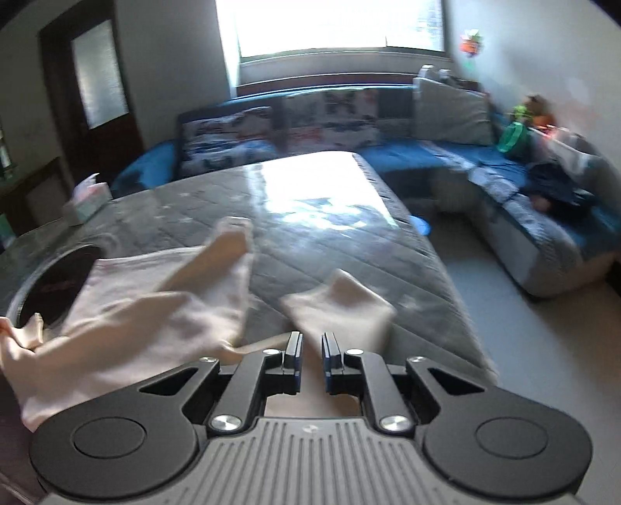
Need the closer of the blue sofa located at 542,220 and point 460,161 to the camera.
The blue sofa located at 542,220

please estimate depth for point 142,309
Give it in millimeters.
About 265 mm

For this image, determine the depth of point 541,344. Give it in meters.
About 0.861 m

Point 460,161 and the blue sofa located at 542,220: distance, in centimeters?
About 65.5 cm

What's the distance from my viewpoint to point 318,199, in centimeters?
About 45.5 cm

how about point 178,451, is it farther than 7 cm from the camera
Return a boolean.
False

